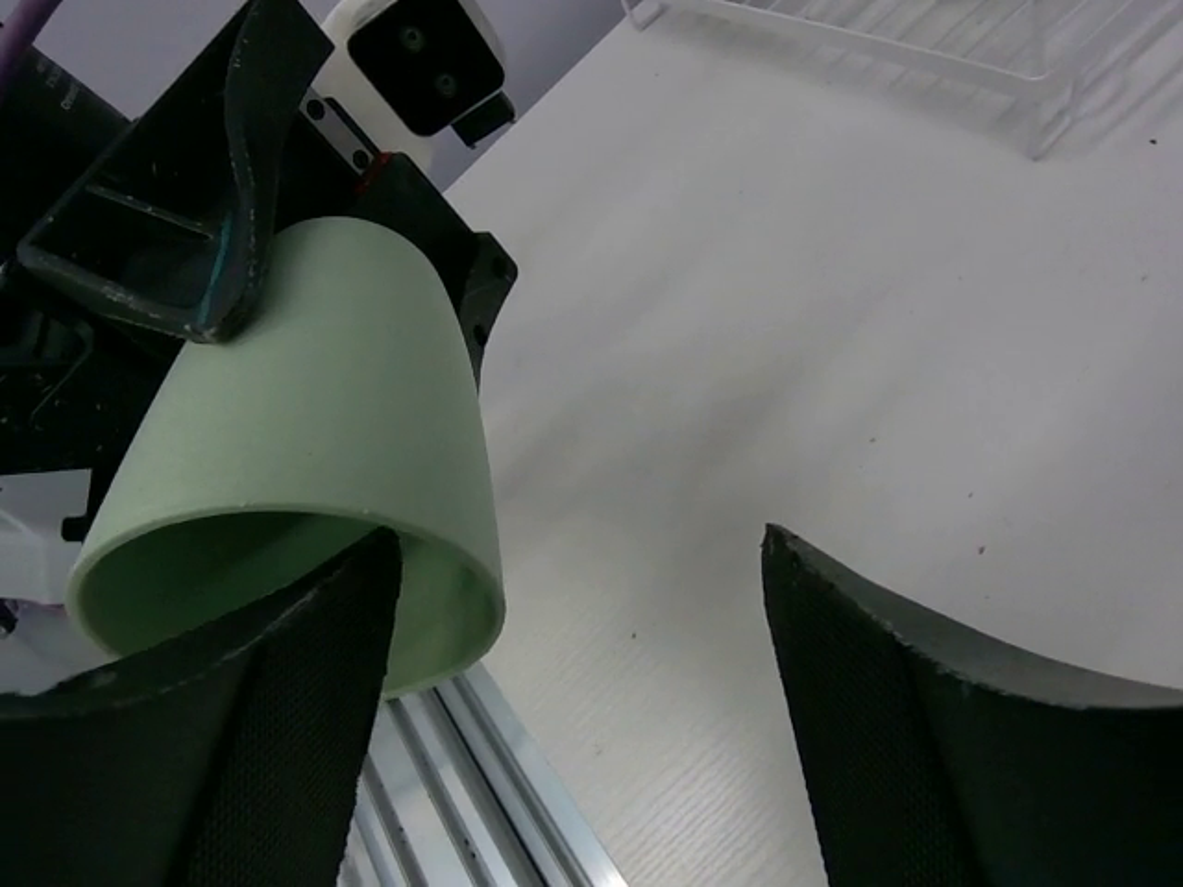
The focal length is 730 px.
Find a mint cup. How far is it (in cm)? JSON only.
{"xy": [302, 435], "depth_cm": 11.8}
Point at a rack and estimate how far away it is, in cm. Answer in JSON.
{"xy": [1037, 54], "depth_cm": 39.4}
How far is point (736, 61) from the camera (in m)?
0.55
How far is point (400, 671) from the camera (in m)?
0.16
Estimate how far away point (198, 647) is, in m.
0.09
